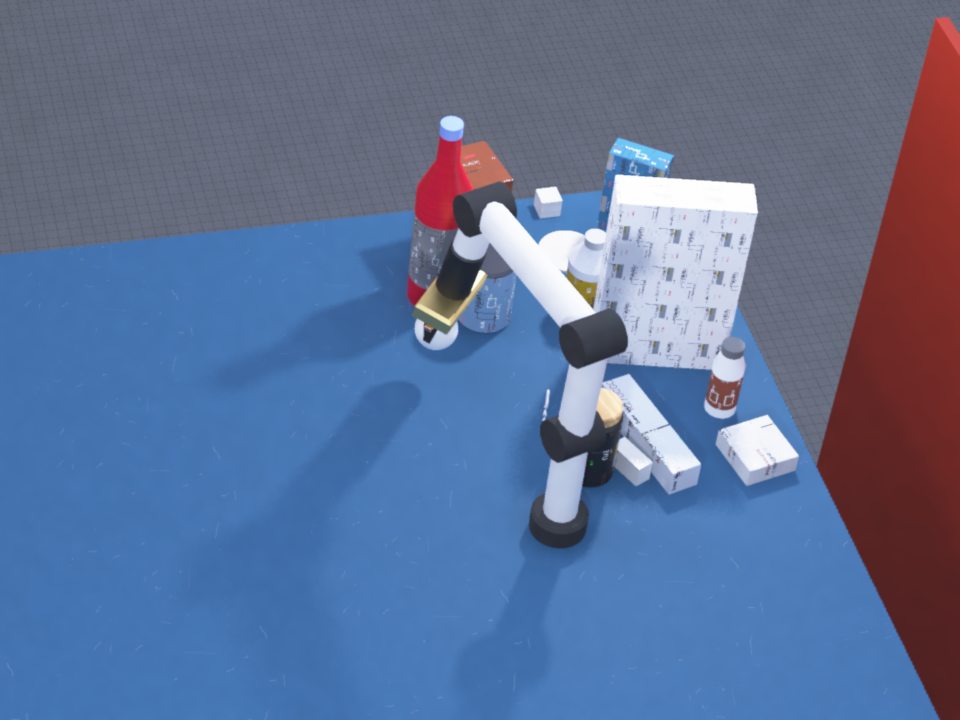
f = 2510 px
(1) Need depth of the box at (675,267) from the camera. Measure in meters.
Solution: 3.27
(2) What's the distance from my viewpoint to the spot at pixel (432,681)? Measure in meters.
Solution: 2.98
(3) Tell me how far into the scene the block at (632,462) sits, measured from the camera. Measure in meters.
Solution: 3.22
(4) Range to the bottle at (436,210)? Measure in meters.
Solution: 3.31
(5) From this vantage point, how far off is the spot at pixel (721,373)? Measure in meters.
Solution: 3.29
(6) How far is the spot at pixel (508,314) from where the picture was taken? Measure in meters.
Solution: 3.41
(7) Report the depth value at the spot at pixel (184,195). Measure in meters.
Solution: 4.91
(8) What's the depth of the spot at pixel (558,478) in this frame? Measure in meters.
Solution: 3.08
